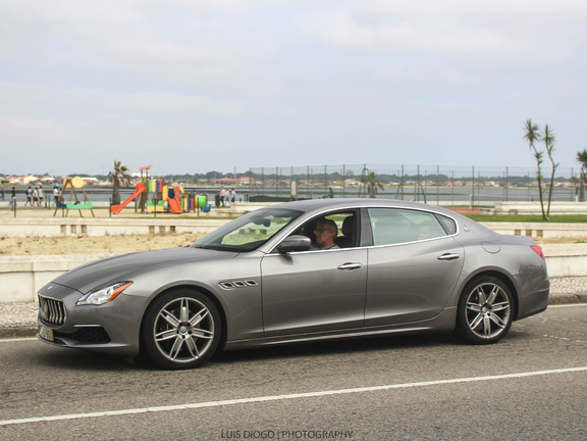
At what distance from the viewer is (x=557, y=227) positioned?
23388 millimetres

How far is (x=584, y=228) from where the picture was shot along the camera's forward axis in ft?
76.9

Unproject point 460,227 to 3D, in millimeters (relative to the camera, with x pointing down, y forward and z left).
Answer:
(72, 7063, -1811)

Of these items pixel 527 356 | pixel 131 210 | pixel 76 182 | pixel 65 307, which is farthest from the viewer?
pixel 131 210

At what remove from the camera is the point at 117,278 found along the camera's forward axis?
5.59 metres

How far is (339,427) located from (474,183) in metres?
42.6

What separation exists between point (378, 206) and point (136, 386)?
306cm

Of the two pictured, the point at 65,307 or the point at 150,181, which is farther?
the point at 150,181

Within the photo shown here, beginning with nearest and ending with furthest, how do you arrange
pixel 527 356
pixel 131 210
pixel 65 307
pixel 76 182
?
pixel 65 307 → pixel 527 356 → pixel 76 182 → pixel 131 210

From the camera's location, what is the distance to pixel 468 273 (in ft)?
22.1

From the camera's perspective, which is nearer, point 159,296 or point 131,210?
point 159,296

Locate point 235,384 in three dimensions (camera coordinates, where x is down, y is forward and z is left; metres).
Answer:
(1.35, 5.33, 0.47)

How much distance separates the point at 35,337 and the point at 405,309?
4222mm

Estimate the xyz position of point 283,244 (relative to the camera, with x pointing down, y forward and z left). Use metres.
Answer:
(0.22, 6.00, 0.09)

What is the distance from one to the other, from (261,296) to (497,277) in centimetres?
272

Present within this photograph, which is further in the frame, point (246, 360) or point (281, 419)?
point (246, 360)

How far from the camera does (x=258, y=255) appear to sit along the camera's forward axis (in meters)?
5.98

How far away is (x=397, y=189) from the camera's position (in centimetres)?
4236

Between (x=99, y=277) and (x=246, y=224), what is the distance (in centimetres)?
166

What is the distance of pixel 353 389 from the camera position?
5224mm

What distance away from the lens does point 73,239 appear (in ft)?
70.5

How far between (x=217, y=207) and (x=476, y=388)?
1991 inches

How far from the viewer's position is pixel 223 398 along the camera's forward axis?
16.2 ft
